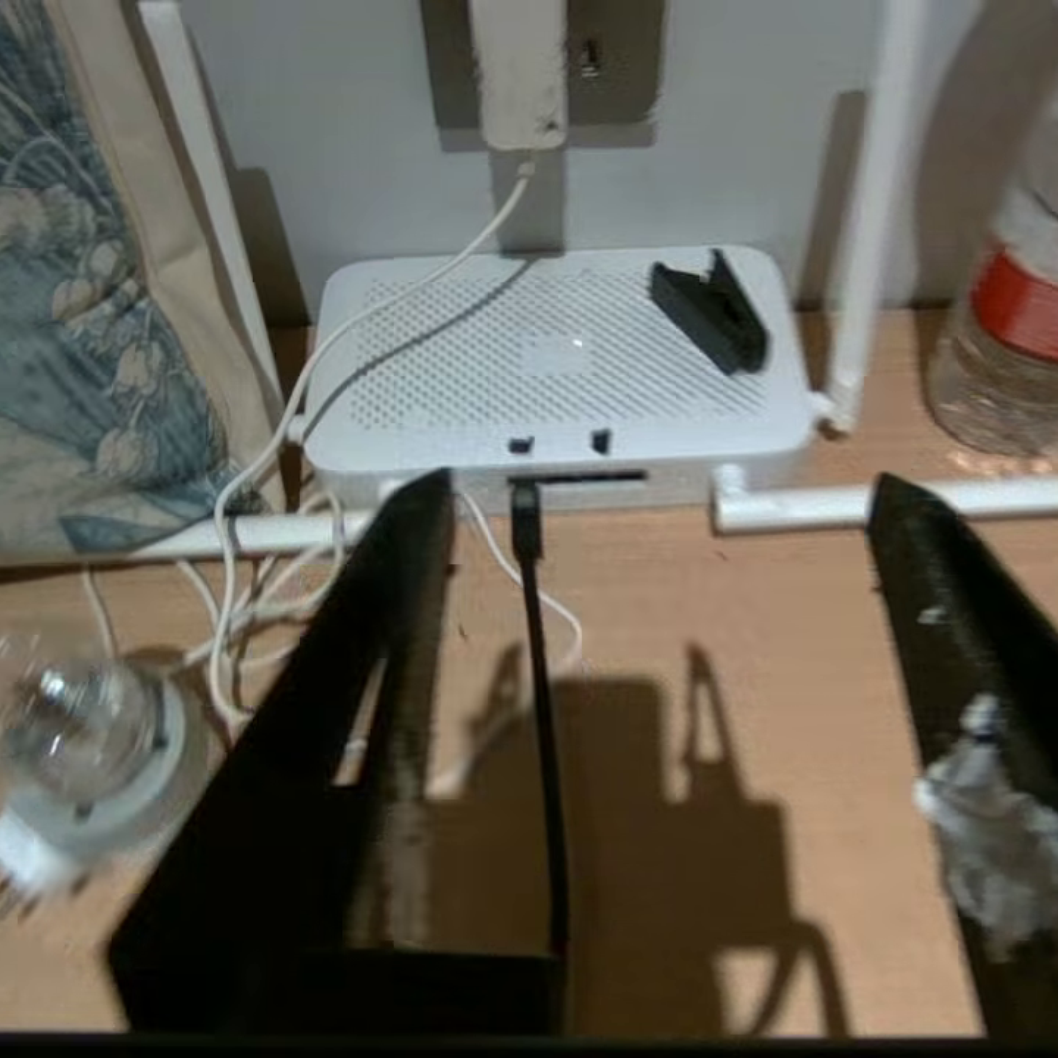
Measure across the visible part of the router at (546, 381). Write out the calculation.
Actual size: about 19.6 cm
Edge pixels: (311, 392), (804, 370)
Apparent size = sqrt((804 - 311)^2 + (392 - 370)^2) = 493 px
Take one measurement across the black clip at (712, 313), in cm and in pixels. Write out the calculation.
Actual size: about 2.9 cm
Edge pixels: (683, 330), (745, 295)
Apparent size = sqrt((745 - 683)^2 + (330 - 295)^2) = 71 px
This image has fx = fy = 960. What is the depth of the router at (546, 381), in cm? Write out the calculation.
Distance = focal length * actual size / apparent size = 960 * 19.6 / 493 = 38.2 cm
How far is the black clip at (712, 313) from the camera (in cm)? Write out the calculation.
Distance = focal length * actual size / apparent size = 960 * 2.9 / 71 = 39.2 cm
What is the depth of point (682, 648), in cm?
34.9
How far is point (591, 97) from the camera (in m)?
0.36
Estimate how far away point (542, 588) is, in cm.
36.5
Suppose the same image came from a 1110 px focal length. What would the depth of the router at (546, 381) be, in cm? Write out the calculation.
Distance = focal length * actual size / apparent size = 1110 * 19.6 / 493 = 44.1 cm
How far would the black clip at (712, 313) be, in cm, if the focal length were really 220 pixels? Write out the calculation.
Distance = focal length * actual size / apparent size = 220 * 2.9 / 71 = 9.0 cm
